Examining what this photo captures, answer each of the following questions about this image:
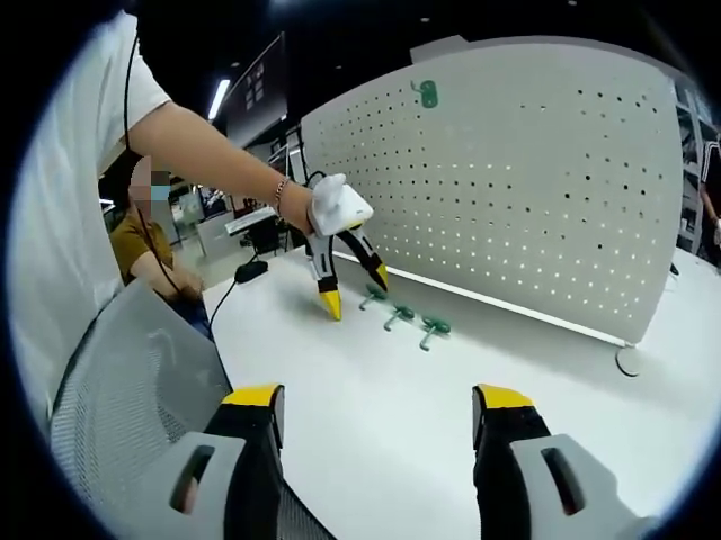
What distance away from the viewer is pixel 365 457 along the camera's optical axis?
16.6cm

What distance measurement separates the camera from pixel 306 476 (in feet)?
0.489

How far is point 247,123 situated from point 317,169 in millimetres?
559

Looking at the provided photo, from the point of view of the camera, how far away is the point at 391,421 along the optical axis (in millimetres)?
199

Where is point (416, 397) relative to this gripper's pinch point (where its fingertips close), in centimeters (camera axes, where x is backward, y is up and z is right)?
(-9.3, -6.9, 3.2)

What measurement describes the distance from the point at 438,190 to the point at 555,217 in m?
0.174

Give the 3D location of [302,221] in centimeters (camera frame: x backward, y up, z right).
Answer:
(-34.2, 8.4, -10.7)

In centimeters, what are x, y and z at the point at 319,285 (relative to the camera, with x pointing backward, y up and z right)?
(-34.3, -1.2, -7.9)

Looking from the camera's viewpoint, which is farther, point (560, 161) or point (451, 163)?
point (451, 163)

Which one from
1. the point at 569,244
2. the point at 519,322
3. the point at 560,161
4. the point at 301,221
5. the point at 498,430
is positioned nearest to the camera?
the point at 498,430

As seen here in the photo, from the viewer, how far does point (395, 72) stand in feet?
0.880

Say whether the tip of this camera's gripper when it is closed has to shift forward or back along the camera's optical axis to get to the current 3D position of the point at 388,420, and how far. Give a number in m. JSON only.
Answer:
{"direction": "forward", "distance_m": 0.073}

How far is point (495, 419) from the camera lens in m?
0.074

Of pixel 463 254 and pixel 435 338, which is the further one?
pixel 463 254

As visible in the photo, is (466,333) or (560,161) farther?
(466,333)

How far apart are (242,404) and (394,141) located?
388mm

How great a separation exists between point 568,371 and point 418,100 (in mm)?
411

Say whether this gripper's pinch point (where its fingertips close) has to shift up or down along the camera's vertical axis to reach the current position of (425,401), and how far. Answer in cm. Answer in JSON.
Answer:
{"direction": "down", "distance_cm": 7.0}

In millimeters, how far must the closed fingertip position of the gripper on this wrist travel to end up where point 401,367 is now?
144

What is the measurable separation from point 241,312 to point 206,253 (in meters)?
4.218

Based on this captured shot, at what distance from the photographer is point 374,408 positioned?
0.215 metres

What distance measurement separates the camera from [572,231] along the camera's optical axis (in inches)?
8.13

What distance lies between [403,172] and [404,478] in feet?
1.309

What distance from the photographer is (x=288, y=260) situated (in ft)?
2.092

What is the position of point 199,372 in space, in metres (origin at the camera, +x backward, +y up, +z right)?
(-0.254, -0.138, -0.249)

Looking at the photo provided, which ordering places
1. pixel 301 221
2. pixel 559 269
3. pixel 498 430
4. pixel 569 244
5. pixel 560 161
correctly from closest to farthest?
pixel 498 430, pixel 560 161, pixel 569 244, pixel 559 269, pixel 301 221

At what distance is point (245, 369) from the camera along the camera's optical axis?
279 mm
